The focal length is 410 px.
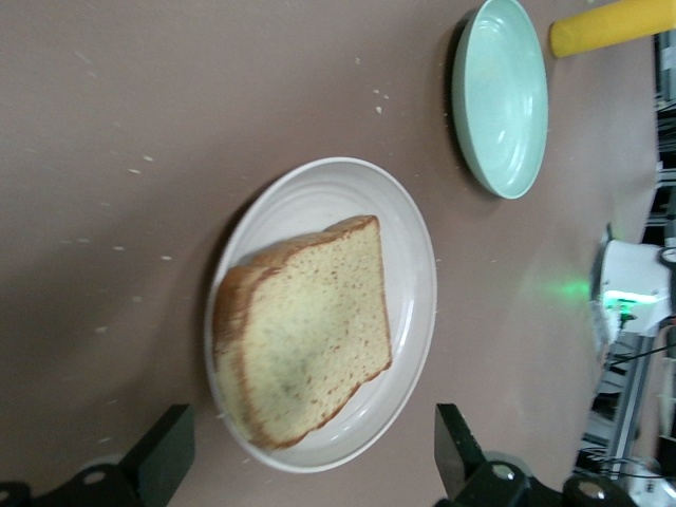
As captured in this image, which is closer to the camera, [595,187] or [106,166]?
[106,166]

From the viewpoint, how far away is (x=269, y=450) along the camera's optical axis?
0.774 ft

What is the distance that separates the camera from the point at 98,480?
0.334ft

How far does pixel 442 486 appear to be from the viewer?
0.421 metres

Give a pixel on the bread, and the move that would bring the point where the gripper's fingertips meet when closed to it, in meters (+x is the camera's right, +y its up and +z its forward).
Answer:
[305,327], offset (-0.010, 0.022, 0.072)

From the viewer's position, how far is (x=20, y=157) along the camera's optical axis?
0.166 metres

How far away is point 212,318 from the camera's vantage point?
20.8 centimetres

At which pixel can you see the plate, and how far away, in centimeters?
(417, 264), 33.3 centimeters

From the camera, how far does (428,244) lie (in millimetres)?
331

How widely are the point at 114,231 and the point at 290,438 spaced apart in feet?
0.463

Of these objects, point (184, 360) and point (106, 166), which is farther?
point (184, 360)

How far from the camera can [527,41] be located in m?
0.468

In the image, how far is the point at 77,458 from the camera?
186 mm

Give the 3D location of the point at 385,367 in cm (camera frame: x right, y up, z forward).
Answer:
(3.2, -8.1, 30.4)

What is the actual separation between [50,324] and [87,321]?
0.046ft

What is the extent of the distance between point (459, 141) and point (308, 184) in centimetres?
20.3

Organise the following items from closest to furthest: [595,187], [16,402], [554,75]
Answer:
[16,402], [554,75], [595,187]

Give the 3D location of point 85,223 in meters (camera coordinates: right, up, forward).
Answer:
(-0.116, 0.016, 0.183)

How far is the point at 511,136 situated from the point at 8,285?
1.613ft
